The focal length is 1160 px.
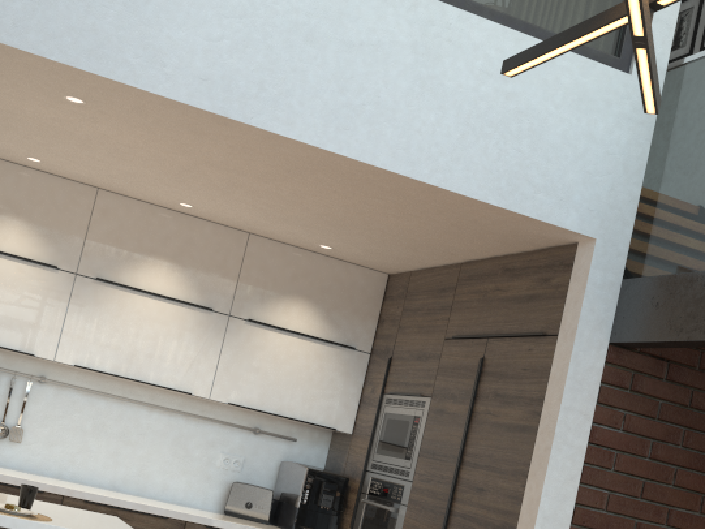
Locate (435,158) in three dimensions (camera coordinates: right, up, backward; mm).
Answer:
(319, 406, -4510)

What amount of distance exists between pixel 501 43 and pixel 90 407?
3.09m

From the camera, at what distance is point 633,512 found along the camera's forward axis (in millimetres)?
4730

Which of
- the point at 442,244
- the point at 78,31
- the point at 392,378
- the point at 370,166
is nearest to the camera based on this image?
the point at 78,31

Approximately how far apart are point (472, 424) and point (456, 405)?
211 millimetres

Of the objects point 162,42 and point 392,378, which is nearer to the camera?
point 162,42

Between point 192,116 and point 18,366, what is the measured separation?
2.48m

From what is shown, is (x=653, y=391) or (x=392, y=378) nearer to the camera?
(x=653, y=391)

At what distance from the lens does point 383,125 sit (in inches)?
175

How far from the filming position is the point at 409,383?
19.7 ft

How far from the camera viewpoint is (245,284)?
635 cm

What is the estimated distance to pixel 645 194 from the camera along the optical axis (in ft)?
16.0

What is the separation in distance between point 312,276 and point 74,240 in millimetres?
1332

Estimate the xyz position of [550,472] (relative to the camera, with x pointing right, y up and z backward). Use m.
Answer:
(0.79, -0.83, -4.60)

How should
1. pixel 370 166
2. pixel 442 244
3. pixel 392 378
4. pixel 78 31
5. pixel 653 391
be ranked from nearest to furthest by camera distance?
pixel 78 31, pixel 370 166, pixel 653 391, pixel 442 244, pixel 392 378

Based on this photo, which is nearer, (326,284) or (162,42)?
(162,42)

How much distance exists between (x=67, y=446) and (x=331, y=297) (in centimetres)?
169

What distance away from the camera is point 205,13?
421 centimetres

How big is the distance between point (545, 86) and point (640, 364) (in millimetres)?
1193

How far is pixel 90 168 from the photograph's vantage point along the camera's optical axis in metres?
5.66

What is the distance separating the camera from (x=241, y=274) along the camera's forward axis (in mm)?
6349

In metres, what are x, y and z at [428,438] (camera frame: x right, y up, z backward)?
(0.37, -0.85, -5.64)

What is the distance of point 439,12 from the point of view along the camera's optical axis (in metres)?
4.56
